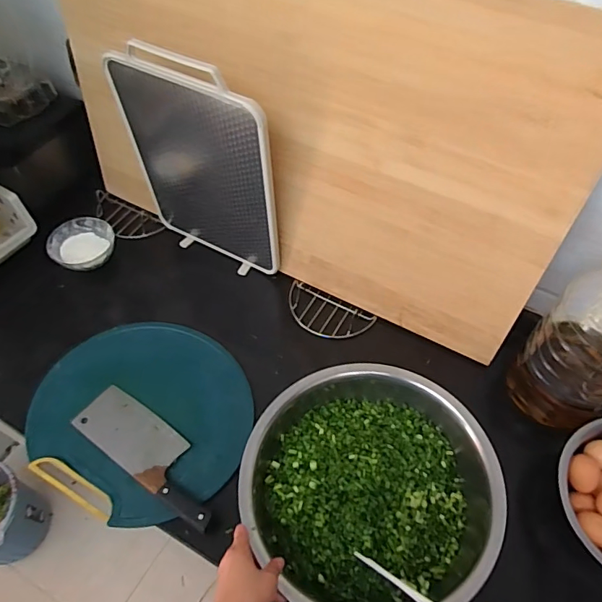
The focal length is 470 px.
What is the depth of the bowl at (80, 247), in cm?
91.6
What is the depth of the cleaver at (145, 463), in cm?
71.5
